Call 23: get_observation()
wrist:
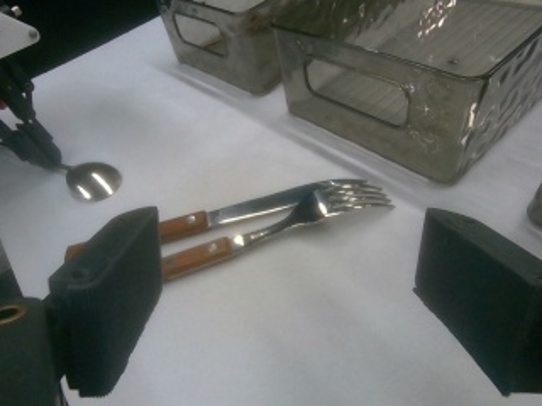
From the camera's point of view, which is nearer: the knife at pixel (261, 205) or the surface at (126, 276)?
surface at (126, 276)

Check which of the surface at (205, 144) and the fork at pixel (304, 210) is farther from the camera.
surface at (205, 144)

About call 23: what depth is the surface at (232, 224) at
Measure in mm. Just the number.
245

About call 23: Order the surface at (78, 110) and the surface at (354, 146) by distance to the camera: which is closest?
surface at (354, 146)

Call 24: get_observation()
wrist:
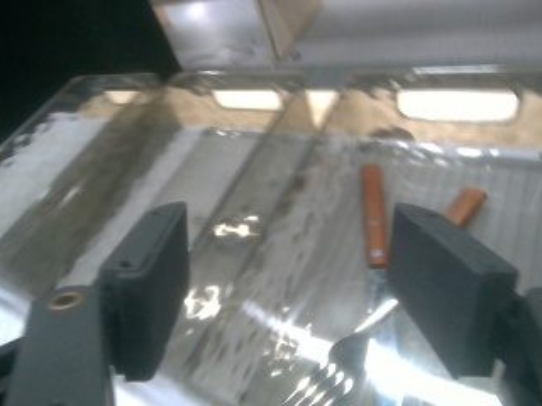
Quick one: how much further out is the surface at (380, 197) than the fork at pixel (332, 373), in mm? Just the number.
64

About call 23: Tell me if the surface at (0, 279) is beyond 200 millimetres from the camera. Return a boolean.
true

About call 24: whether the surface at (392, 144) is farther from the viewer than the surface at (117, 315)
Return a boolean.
true

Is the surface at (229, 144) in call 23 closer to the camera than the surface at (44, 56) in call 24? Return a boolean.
true

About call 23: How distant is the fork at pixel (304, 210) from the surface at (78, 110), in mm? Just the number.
296

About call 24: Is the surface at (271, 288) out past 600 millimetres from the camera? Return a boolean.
false

